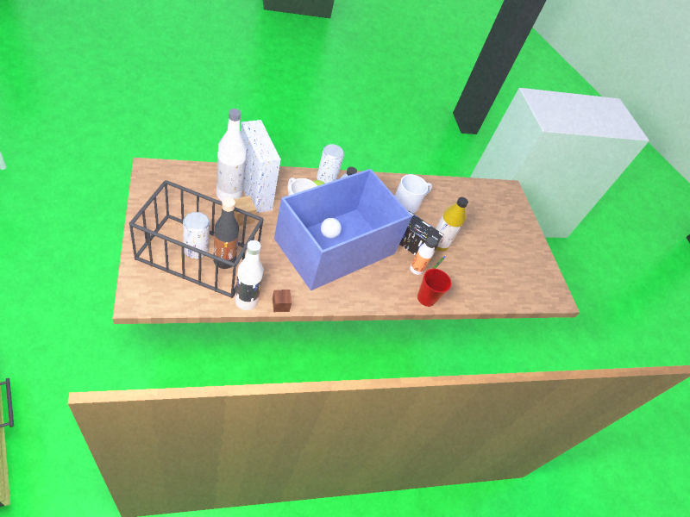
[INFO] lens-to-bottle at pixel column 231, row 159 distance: 1.45 m.
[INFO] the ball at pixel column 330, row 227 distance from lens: 1.53 m.
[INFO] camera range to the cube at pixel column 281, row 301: 1.36 m.
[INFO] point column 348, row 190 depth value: 1.56 m.
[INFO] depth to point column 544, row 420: 1.38 m.
